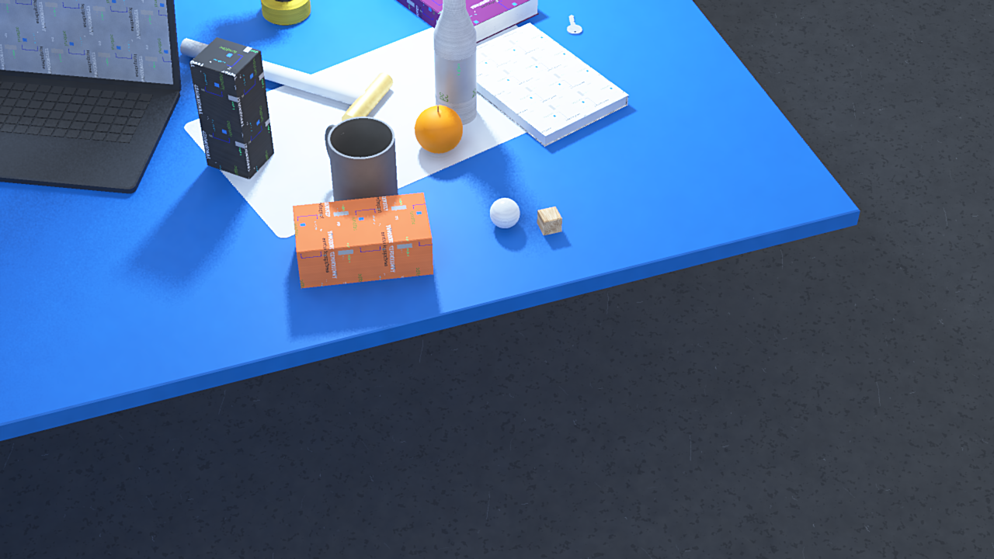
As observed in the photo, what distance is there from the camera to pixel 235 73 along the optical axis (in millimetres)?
1877

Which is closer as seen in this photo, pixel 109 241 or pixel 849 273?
pixel 109 241

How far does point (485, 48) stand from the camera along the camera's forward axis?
2.18m

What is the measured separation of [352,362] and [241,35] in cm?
72.9

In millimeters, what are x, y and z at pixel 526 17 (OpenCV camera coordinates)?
(45, -410, 2271)

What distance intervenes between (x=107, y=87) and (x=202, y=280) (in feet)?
1.43

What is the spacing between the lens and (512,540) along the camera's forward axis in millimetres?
2438

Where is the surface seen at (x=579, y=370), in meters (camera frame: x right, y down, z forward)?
(0.154, 0.170, 2.711)

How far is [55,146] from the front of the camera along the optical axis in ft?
6.65

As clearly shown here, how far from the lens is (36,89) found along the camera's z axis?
2.12 meters

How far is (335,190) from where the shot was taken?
6.296 ft

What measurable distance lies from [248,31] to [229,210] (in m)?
0.42

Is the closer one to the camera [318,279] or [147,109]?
[318,279]

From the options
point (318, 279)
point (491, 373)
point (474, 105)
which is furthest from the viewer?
point (491, 373)

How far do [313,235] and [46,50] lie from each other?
1.920ft

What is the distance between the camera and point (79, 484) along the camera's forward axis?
8.260 feet

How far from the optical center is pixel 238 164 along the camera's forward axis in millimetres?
1983
